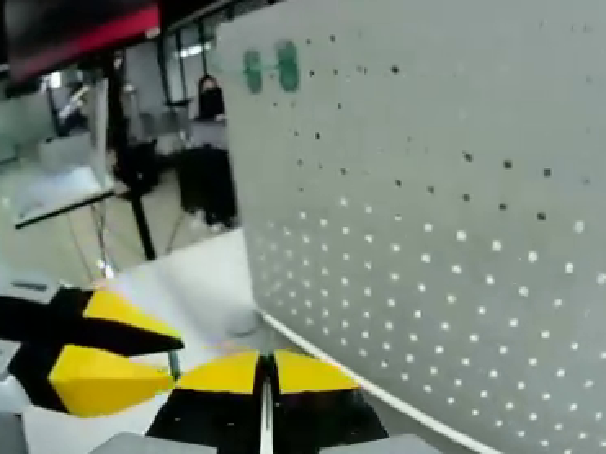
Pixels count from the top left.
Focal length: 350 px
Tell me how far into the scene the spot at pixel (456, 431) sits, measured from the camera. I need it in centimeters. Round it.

26 centimeters.

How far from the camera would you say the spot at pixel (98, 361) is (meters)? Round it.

0.12 meters.

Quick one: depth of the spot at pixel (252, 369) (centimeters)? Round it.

10 centimeters.

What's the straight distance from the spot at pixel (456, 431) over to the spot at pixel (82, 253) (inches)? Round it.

110 inches.

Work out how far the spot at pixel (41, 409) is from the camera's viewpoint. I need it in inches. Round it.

11 inches.

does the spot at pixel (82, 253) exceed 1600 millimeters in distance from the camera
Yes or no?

Yes.

